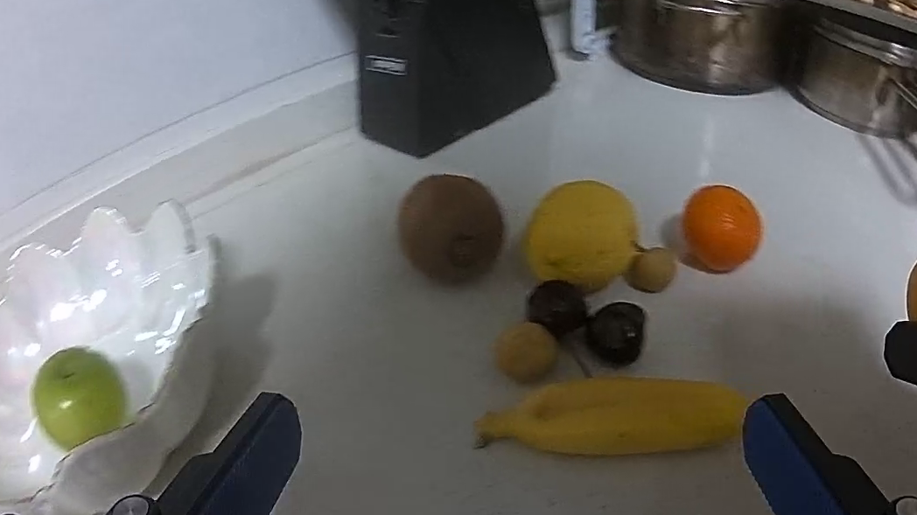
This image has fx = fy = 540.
For the banana @ (593,414) to get to the kiwi @ (447,221), it must be dragged across the image to the left.
Toward the banana @ (593,414), the kiwi @ (447,221) must move in the image in this vertical direction: down.
The displacement taking the banana @ (593,414) to the white petal-shaped bowl @ (126,292), expressed in the camera's left/right, up/down and forward/back, is 9.9 inches to the left, 1.4 inches up and 2.1 inches forward.
